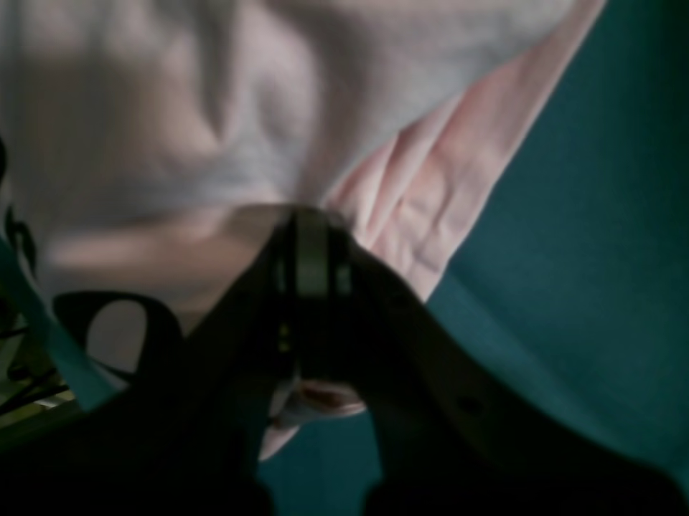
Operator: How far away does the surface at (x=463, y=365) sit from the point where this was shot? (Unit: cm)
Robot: 6.5 centimetres
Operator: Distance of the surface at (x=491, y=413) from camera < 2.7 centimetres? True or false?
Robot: false
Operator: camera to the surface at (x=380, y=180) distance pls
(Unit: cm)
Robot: 11.3 centimetres
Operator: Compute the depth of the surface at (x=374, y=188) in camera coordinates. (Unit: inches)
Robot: 4.5 inches
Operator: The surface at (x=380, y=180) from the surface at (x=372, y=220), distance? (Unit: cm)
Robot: 1.2 centimetres
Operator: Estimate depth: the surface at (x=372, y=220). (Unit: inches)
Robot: 4.5 inches
